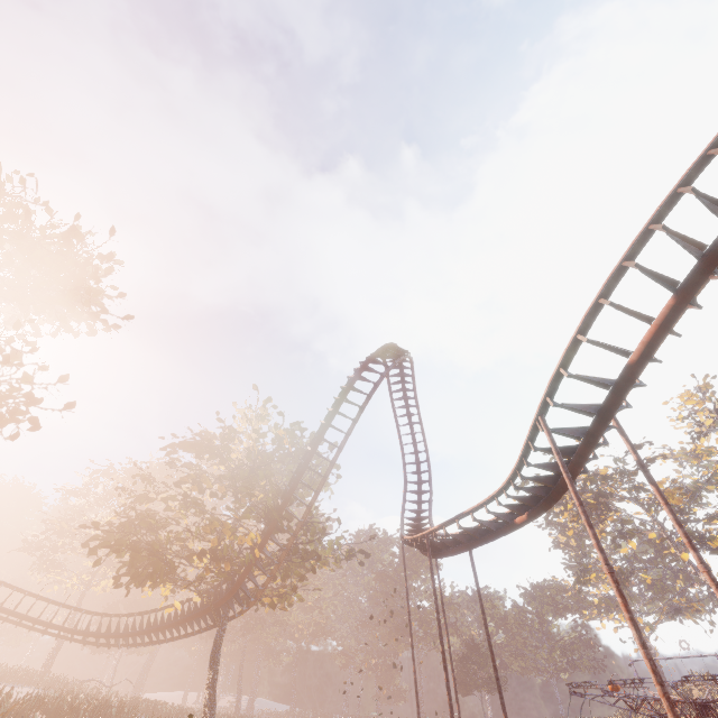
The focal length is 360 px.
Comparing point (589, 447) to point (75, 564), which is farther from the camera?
point (75, 564)

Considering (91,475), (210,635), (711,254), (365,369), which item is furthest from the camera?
(210,635)

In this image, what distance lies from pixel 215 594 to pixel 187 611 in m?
3.60

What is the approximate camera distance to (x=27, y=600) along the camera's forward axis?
57750mm

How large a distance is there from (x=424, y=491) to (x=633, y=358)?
23290mm

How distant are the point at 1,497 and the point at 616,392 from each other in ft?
323

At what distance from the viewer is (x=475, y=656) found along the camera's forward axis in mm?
48906

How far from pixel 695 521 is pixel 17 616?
216ft

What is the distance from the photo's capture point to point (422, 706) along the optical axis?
58.2 meters

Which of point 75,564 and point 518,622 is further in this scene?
point 75,564

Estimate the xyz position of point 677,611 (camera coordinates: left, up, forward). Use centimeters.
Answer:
(-3699, -2942, 4175)

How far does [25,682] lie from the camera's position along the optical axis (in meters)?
34.4

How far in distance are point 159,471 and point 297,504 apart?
36738 millimetres

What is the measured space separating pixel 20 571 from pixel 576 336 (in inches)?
3552

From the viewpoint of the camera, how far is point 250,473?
22.2 metres

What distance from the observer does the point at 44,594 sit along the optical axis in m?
62.7

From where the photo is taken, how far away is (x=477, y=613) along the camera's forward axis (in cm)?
7069

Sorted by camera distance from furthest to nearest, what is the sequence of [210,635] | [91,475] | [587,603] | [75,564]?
[75,564]
[587,603]
[210,635]
[91,475]

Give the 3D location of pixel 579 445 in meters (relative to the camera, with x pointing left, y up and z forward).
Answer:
(-6.22, -2.45, 10.12)

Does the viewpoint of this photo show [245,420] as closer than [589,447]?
No

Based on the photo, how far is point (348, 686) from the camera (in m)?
74.7

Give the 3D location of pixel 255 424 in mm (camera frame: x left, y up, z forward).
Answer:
(8934, -5650, 30906)

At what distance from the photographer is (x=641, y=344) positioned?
840 cm
